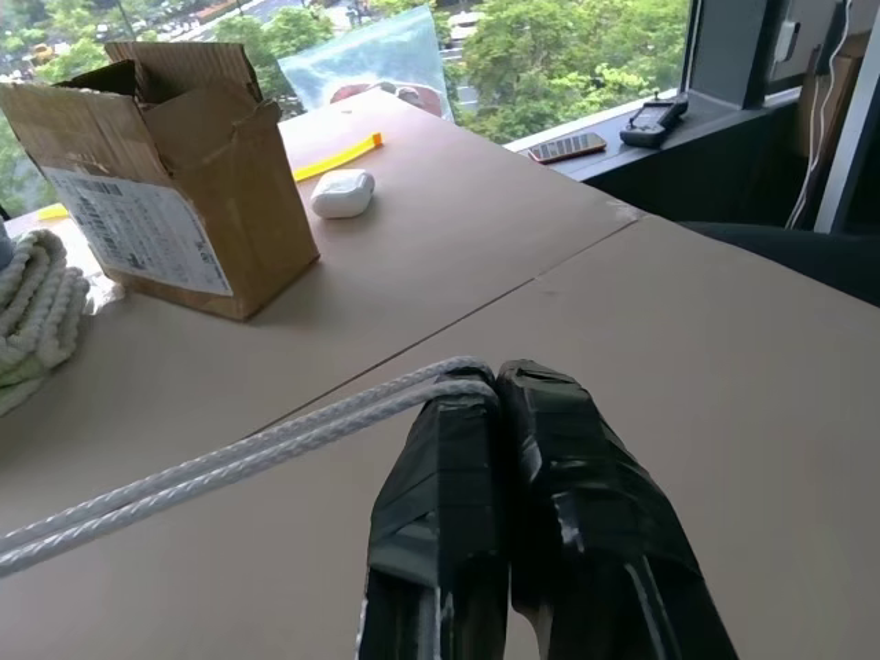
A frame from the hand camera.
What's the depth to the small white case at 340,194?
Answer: 422 millimeters
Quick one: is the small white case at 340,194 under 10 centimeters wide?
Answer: Yes
